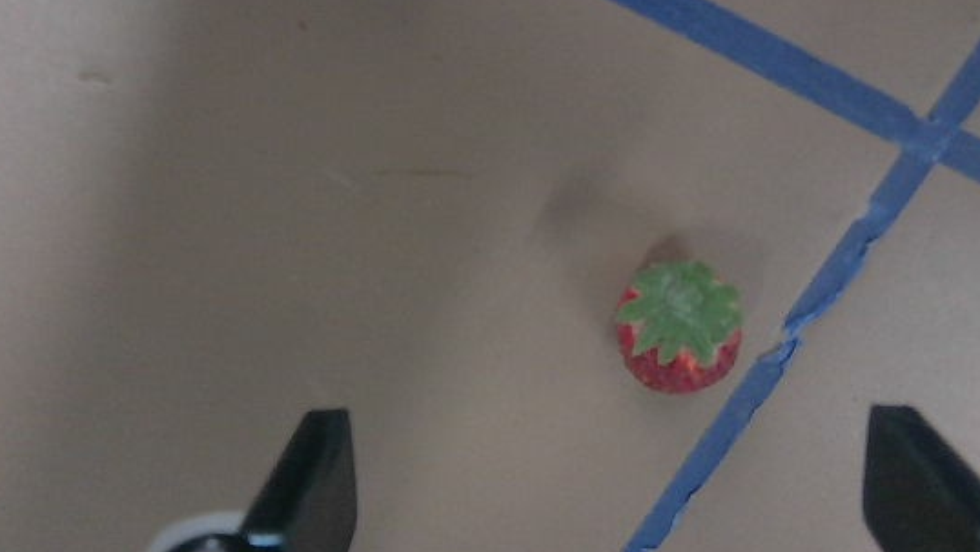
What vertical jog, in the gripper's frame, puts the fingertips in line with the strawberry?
0.3 in up.
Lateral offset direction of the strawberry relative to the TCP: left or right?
Right.
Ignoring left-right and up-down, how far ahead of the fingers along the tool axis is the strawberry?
1.7 in.
